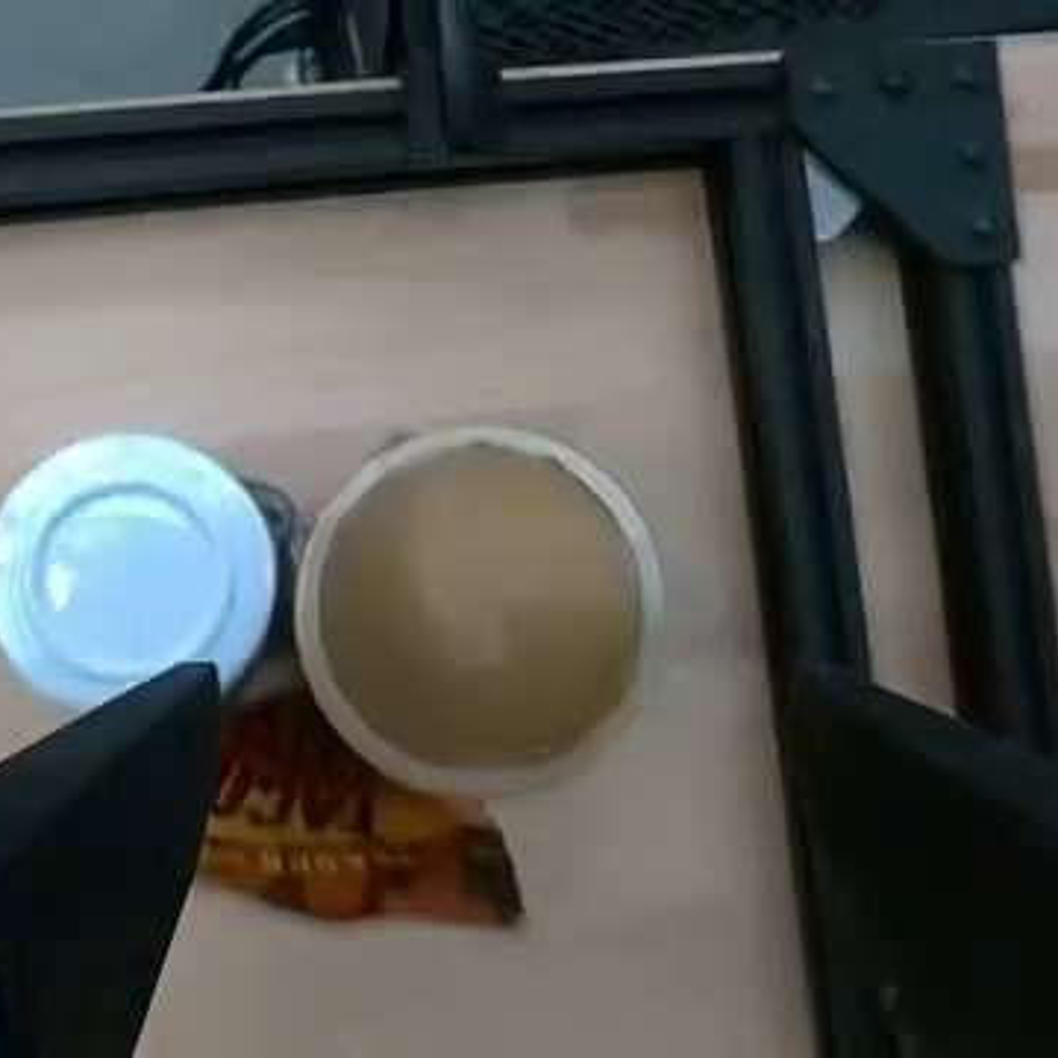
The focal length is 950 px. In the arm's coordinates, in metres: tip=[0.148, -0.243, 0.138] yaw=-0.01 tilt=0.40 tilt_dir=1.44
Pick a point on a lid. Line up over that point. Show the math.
Lid: at (130, 562)
Spot straight below the gripper: (425, 619)
Error right in the image: about -0.052 m
Error up in the image: about 0.014 m
Image right, in the arm's axes = (cos(yaw), sin(yaw)) = (cos(-0.01), sin(-0.01)) = (1.000, -0.010)
Image up, in the arm's axes = (-sin(yaw), cos(yaw)) = (0.010, 1.000)
Move = error right * image right + error up * image up = -0.052 * (1.000, -0.010) + 0.014 * (0.010, 1.000) = (-0.052, 0.015) m
New position = tip + move = (0.148, -0.243) + (-0.052, 0.015) = (0.096, -0.228) m
Distance to move = sqrt((-0.052)^2 + 0.015^2) = 0.054 m
Lined up before the move (within 0.02 m)? 0.054 >= 0.02, so no
